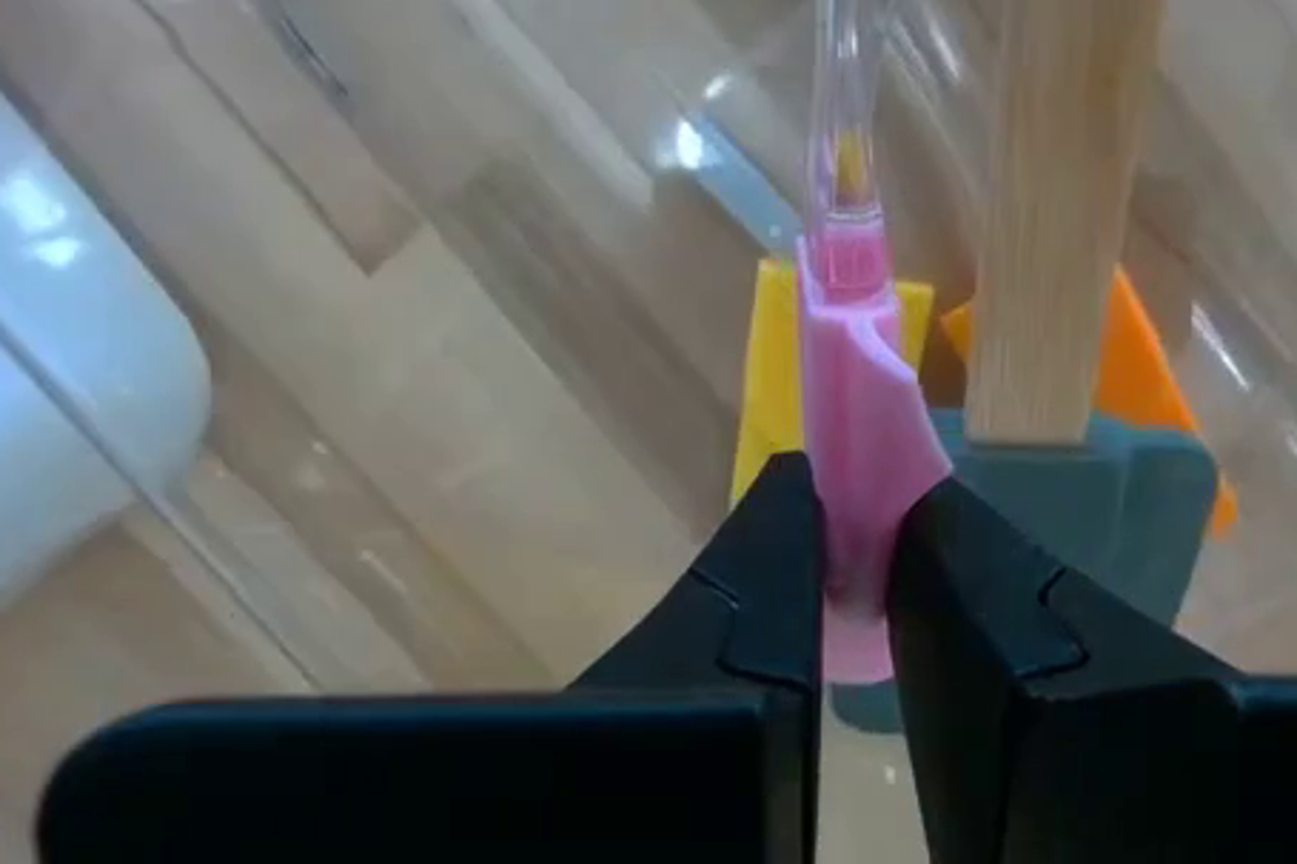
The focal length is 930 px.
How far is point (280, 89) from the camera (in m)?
0.181
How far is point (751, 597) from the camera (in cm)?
7.1
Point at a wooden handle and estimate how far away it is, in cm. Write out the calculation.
Location: (1076, 98)
Opposite edges: (996, 132), (1135, 146)
Size in the image = sqrt((1135 - 996)^2 + (146 - 132)^2) = 140 px
Real size: about 1.6 cm
Depth = focal length * real size / size in the image = 930 * 1.6 / 140 = 10.6 cm
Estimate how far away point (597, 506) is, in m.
0.194
